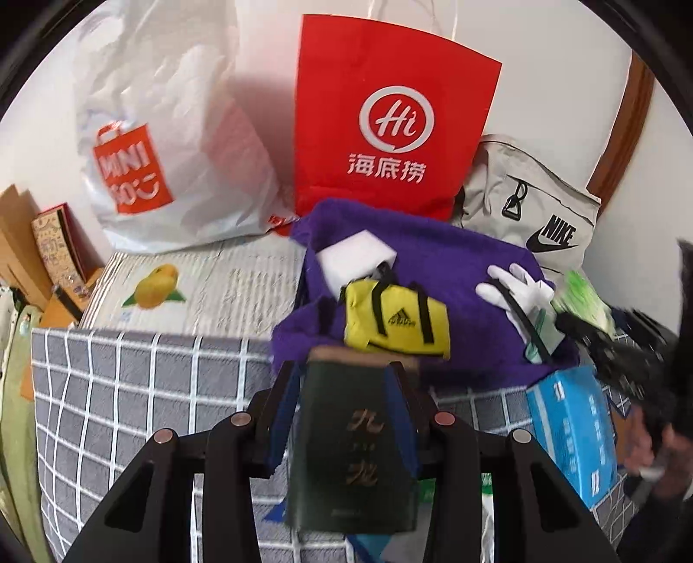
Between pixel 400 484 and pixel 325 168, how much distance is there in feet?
1.059

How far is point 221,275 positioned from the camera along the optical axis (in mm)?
276

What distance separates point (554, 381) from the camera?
191 millimetres

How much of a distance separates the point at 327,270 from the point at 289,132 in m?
0.252

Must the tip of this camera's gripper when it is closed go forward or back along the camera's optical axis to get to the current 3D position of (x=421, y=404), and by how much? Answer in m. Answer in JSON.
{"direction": "back", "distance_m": 0.045}

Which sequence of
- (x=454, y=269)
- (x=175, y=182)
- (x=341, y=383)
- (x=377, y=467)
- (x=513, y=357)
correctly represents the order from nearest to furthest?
(x=377, y=467) < (x=341, y=383) < (x=175, y=182) < (x=513, y=357) < (x=454, y=269)

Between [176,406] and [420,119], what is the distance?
14.77 inches

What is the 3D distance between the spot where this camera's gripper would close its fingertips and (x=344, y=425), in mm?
41

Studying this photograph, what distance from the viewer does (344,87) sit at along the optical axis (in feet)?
0.697

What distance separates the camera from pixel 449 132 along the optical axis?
0.251m

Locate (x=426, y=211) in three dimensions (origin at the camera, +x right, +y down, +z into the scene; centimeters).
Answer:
(11.9, -12.5, 34.7)

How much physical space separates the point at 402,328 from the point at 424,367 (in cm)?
4.4

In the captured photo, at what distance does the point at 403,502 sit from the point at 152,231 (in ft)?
1.109

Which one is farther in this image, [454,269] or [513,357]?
[454,269]

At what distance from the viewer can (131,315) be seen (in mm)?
225

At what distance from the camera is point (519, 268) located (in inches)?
12.32

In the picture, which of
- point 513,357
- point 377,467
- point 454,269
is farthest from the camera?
point 454,269

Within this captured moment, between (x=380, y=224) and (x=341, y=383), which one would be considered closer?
(x=341, y=383)

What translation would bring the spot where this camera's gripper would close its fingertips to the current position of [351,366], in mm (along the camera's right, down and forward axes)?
(6, 7, 38)

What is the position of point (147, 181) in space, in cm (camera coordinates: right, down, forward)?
(-18.1, -11.1, 17.9)

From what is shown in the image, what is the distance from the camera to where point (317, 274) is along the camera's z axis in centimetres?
25.1

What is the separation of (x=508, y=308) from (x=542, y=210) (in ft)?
0.619

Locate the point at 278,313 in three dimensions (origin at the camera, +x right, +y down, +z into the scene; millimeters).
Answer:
(-63, 13, 258)

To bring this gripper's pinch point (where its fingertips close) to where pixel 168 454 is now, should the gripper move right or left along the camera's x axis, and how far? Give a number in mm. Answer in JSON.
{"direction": "left", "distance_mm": 51}

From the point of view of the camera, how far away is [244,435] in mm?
71

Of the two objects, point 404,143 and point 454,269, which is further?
point 454,269

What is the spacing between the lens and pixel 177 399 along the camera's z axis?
18.1cm
